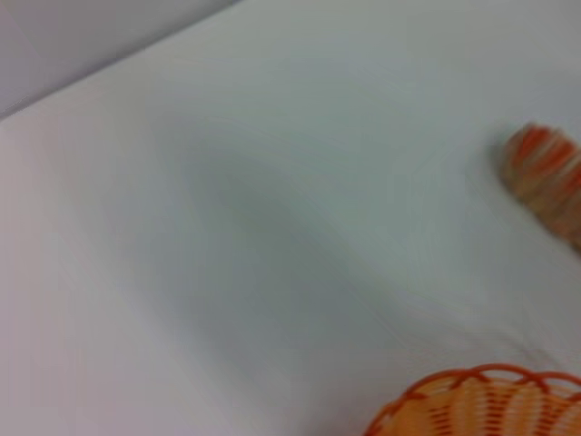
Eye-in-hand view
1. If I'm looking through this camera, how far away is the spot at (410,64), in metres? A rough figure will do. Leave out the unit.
0.47
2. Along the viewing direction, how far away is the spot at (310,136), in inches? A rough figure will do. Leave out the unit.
16
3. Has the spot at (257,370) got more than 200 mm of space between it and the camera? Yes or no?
yes
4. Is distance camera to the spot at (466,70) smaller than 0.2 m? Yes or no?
no
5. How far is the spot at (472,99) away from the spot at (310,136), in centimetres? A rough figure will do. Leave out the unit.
16
